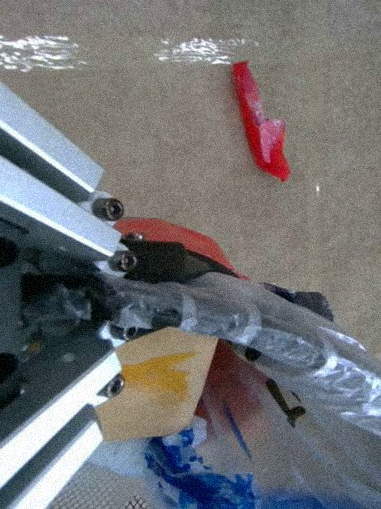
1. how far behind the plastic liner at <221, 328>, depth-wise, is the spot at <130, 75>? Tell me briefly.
It's 12.8 inches deeper.
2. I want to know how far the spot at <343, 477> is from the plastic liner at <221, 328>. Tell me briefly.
Around 5.4 inches.
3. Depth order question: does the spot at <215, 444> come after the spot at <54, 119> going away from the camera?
no
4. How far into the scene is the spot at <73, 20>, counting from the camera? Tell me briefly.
Approximately 14.7 inches.
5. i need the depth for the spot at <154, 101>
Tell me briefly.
It's 17.8 inches away.
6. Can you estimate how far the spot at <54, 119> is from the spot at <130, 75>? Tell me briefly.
Best guess: 4.8 inches.
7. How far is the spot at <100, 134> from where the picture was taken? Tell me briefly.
It's 17.2 inches away.
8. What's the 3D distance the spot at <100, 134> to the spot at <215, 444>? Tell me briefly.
Roughly 17.4 inches in a straight line.
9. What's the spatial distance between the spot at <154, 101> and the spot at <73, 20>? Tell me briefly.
roughly 5.3 inches
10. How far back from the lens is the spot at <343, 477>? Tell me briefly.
Close to 6.2 inches.
